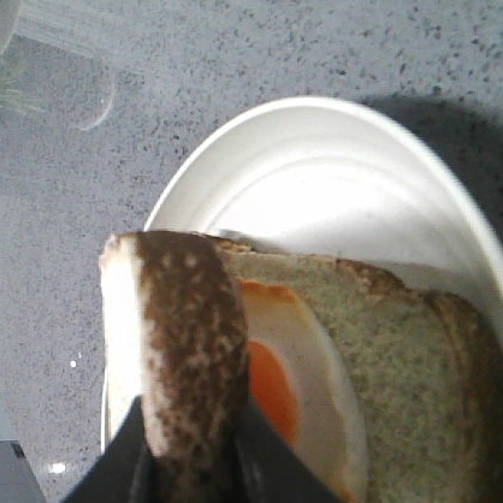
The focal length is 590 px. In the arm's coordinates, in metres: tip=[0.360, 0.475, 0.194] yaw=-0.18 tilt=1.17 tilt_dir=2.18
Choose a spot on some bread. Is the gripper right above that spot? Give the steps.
Bread: at (419, 349)
Spot straight below the gripper: (389, 443)
Gap right in the image ≈ 0.013 m
Gap up in the image ≈ 0.021 m
Image right, in the arm's axes = (cos(yaw), sin(yaw)) = (cos(-0.18), sin(-0.18)) = (0.984, -0.179)
Image up, in the arm's axes = (-sin(yaw), cos(yaw)) = (0.179, 0.984)
Move = gap right × image right + gap up × image up = 0.013 × (0.984, -0.179) + 0.021 × (0.179, 0.984) = (0.017, 0.018) m
Target = tip + move = (0.360, 0.475) + (0.017, 0.018) = (0.377, 0.493) m
Distance to move = √(0.017² + 0.018²) = 0.025 m
Lined up (within 0.02 m)? 0.025 ≥ 0.02, so no
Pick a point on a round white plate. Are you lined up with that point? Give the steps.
Round white plate: at (303, 175)
Spot straight below the gripper: (389, 443)
Gap right in the image ≈ -0.031 m
Gap up in the image ≈ 0.090 m
Image right, in the arm's axes = (cos(yaw), sin(yaw)) = (cos(-0.18), sin(-0.18)) = (0.984, -0.179)
Image up, in the arm's axes = (-sin(yaw), cos(yaw)) = (0.179, 0.984)
Move = gap right × image right + gap up × image up = -0.031 × (0.984, -0.179) + 0.090 × (0.179, 0.984) = (-0.014, 0.094) m
Target = tip + move = (0.360, 0.475) + (-0.014, 0.094) = (0.346, 0.569) m
Distance to move = √((-0.014)² + 0.094²) = 0.095 m
Lined up (within 0.02 m)? 0.095 ≥ 0.02, so no
